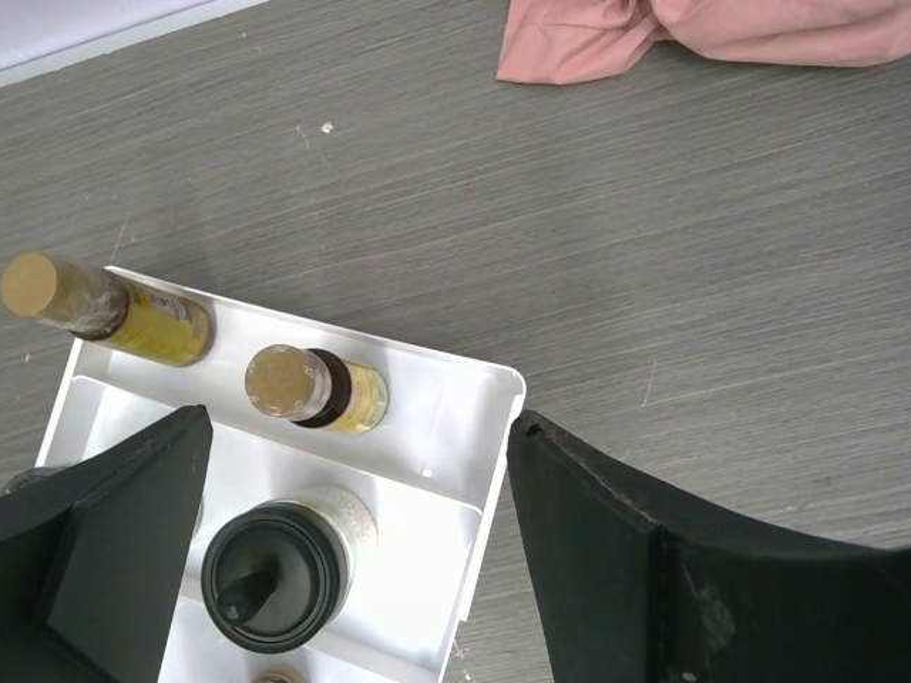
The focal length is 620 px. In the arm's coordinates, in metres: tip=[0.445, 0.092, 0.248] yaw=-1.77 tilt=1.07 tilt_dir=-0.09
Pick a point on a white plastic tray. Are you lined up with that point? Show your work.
White plastic tray: at (420, 468)
Going straight down, the gripper lands at: (431, 448)
Gap right in the image ≈ -0.007 m
Gap up in the image ≈ -0.012 m
Image right, in the arm's axes = (cos(yaw), sin(yaw)) = (cos(-1.77), sin(-1.77)) = (-0.198, -0.980)
Image up, in the arm's axes = (-sin(yaw), cos(yaw)) = (0.980, -0.198)
Move = gap right × image right + gap up × image up = -0.007 × (-0.198, -0.980) + (-0.012) × (0.980, -0.198) = (-0.010, 0.009) m
New position = tip + move = (0.445, 0.092) + (-0.010, 0.009) = (0.435, 0.101) m
Distance to move = √((-0.010)² + 0.009²) = 0.013 m
Lined up (within 0.02 m)? 0.013 < 0.02, so yes
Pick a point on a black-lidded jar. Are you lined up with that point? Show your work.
Black-lidded jar: at (286, 551)
Going straight down, the gripper lands at: (431, 448)
Gap right in the image ≈ -0.054 m
Gap up in the image ≈ -0.046 m
Image right, in the arm's axes = (cos(yaw), sin(yaw)) = (cos(-1.77), sin(-1.77)) = (-0.198, -0.980)
Image up, in the arm's axes = (-sin(yaw), cos(yaw)) = (0.980, -0.198)
Move = gap right × image right + gap up × image up = -0.054 × (-0.198, -0.980) + (-0.046) × (0.980, -0.198) = (-0.034, 0.062) m
New position = tip + move = (0.445, 0.092) + (-0.034, 0.062) = (0.411, 0.154) m
Distance to move = √((-0.034)² + 0.062²) = 0.071 m
Lined up (within 0.02 m)? 0.071 ≥ 0.02, so no
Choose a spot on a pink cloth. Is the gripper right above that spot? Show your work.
Pink cloth: at (575, 41)
Going straight down, the gripper lands at: (431, 448)
Gap right in the image ≈ 0.094 m
Gap up in the image ≈ 0.240 m
Image right, in the arm's axes = (cos(yaw), sin(yaw)) = (cos(-1.77), sin(-1.77)) = (-0.198, -0.980)
Image up, in the arm's axes = (-sin(yaw), cos(yaw)) = (0.980, -0.198)
Move = gap right × image right + gap up × image up = 0.094 × (-0.198, -0.980) + 0.240 × (0.980, -0.198) = (0.217, -0.140) m
New position = tip + move = (0.445, 0.092) + (0.217, -0.140) = (0.662, -0.048) m
Distance to move = √(0.217² + (-0.140)²) = 0.258 m
Lined up (within 0.02 m)? 0.258 ≥ 0.02, so no
